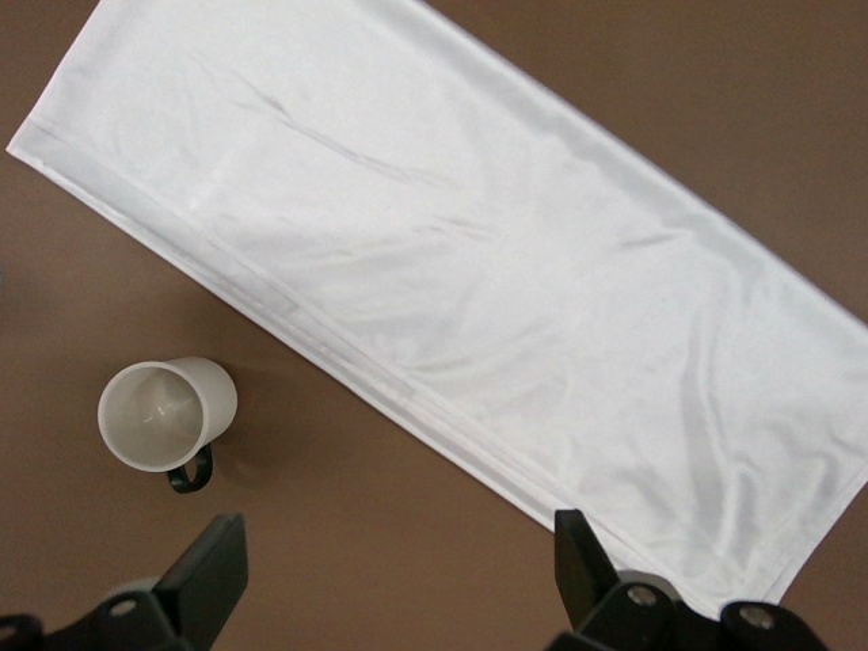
Looking at the image, is the cup situated on the gripper's left or right? Left.
What is the distance between the camera and the cup? 51.9 centimeters.
